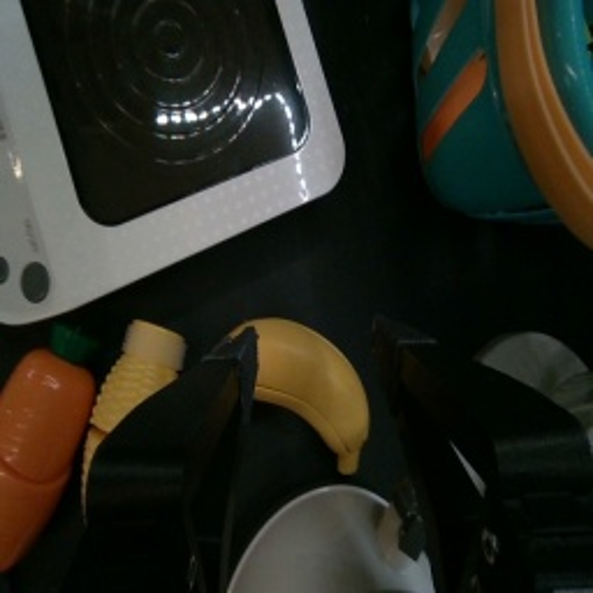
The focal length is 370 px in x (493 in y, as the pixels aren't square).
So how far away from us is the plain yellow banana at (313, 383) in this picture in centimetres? In camera coordinates, the plain yellow banana at (313, 383) has a depth of 18.6 cm.
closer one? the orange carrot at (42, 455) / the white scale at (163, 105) Looking at the orange carrot at (42, 455) and the white scale at (163, 105), what sits nearer the lens is the orange carrot.
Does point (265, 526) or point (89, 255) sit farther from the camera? Of the pair point (265, 526) and point (89, 255), the one farther out is point (265, 526).
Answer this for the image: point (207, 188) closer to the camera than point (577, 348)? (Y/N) Y.
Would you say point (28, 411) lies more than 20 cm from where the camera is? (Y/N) N.
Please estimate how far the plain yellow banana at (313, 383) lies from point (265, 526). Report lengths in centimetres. The plain yellow banana at (313, 383) and point (265, 526) are 5.9 cm apart.
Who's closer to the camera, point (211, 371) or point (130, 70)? Of point (211, 371) and point (130, 70), the one in front from the camera's view is point (211, 371).
